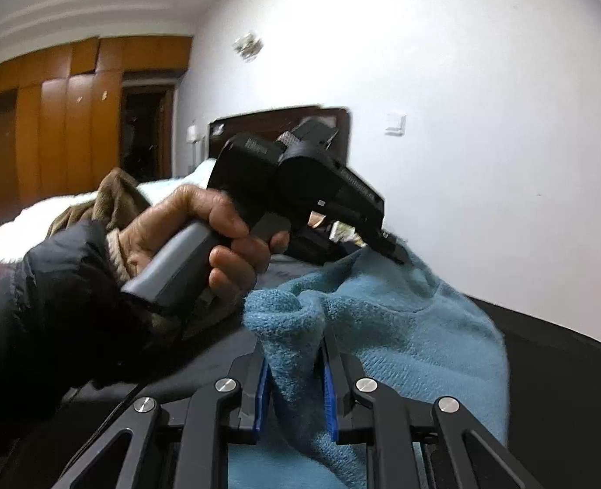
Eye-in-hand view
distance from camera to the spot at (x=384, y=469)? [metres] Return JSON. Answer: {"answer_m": 0.041}
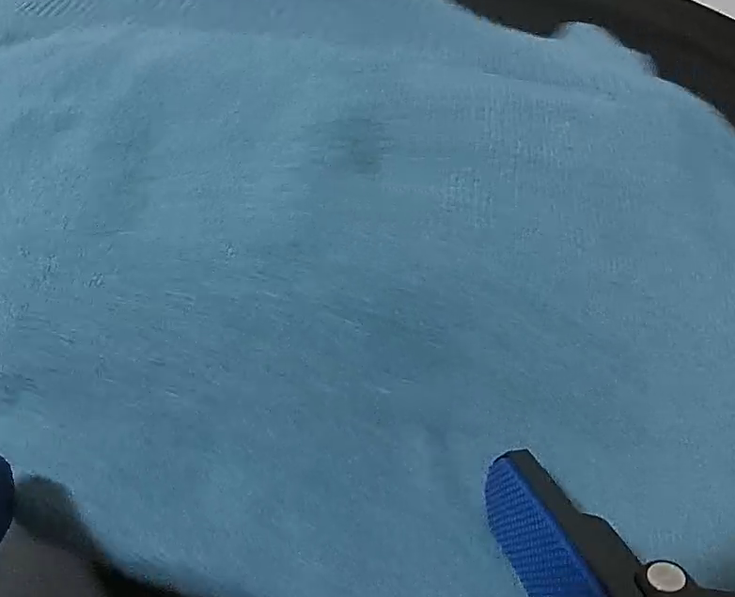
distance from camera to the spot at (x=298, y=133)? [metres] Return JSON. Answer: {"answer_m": 0.192}
